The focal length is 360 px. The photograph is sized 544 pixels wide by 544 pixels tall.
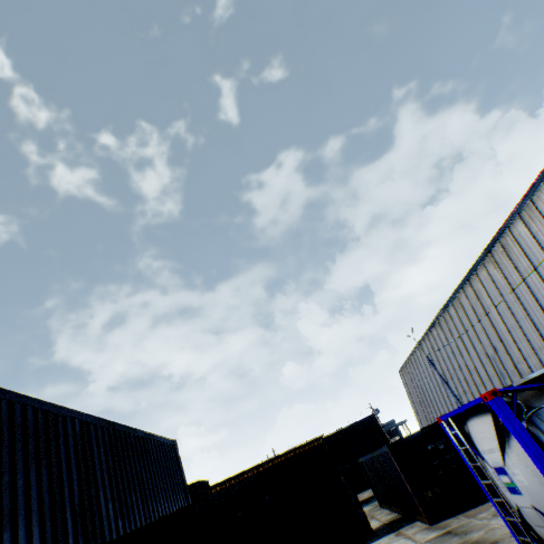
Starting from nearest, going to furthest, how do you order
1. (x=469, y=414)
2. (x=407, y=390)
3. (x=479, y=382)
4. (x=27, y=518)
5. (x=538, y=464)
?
(x=27, y=518) < (x=538, y=464) < (x=469, y=414) < (x=479, y=382) < (x=407, y=390)

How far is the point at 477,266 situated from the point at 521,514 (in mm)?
26489

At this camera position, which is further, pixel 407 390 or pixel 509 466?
pixel 407 390

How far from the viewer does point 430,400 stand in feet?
150

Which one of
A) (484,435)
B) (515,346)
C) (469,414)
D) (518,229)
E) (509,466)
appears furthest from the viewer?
(515,346)

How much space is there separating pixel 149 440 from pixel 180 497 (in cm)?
235

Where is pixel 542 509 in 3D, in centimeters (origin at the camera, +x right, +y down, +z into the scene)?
(461, 410, 645)

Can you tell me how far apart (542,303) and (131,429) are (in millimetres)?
25051

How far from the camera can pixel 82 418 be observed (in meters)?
7.58

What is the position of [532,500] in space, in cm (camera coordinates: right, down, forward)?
(454, 403, 658)

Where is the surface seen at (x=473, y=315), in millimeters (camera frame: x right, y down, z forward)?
(17064, 3781, 31904)

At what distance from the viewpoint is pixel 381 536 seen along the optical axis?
15792 millimetres

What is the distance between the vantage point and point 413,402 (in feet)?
172

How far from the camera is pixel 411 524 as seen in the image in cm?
1555

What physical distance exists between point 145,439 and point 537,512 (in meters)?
9.38

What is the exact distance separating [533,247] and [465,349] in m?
14.0

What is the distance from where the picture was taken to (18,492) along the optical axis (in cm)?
512

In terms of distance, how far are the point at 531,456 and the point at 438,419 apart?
9.74ft

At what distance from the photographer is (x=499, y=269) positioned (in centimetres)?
2693

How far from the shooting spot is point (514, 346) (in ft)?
89.4

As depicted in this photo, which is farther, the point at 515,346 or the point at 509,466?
the point at 515,346

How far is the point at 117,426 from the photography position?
357 inches

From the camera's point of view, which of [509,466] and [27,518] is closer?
[27,518]
